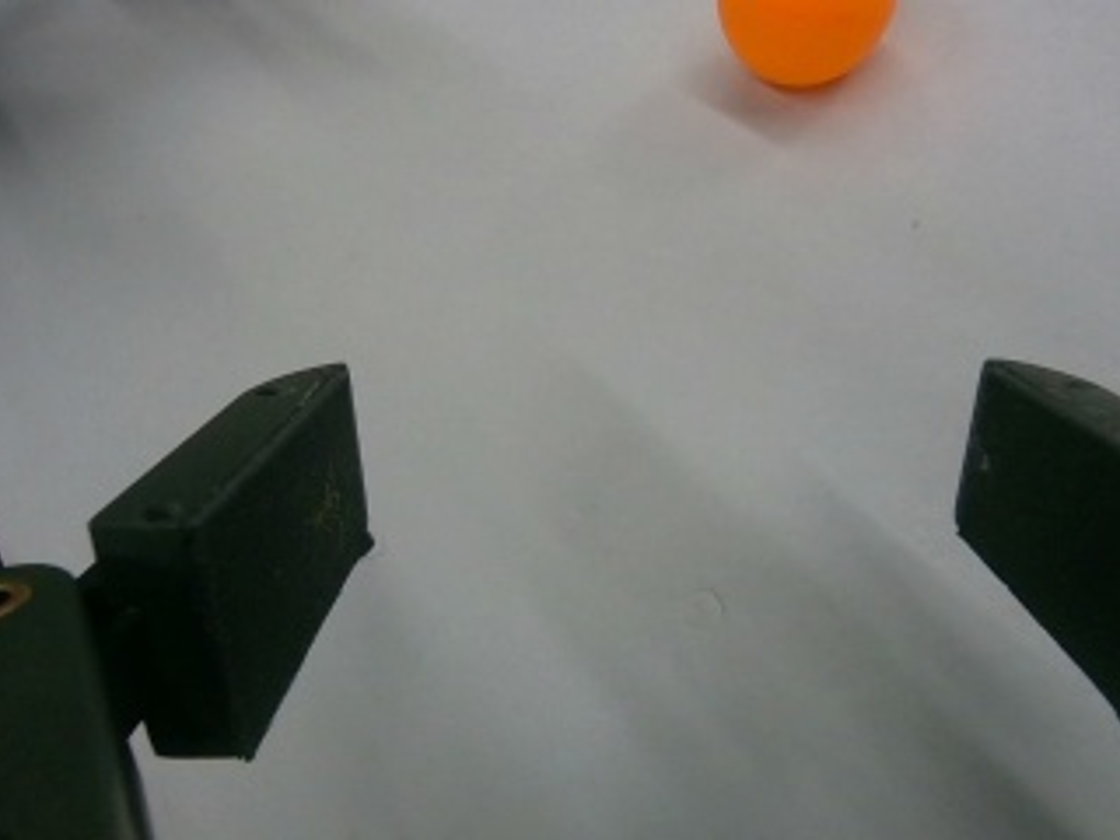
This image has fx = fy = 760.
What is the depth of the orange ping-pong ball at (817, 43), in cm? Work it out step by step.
True span ≈ 3.2 cm
Endpoints: (729, 43), (876, 43)
Apparent span = 876 - 729 = 147 px
Depth = focal length × true span / apparent span = 760 × 3.2 / 147 = 16.5 cm
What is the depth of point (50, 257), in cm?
21.6
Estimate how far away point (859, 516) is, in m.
0.129
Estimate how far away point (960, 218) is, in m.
0.155
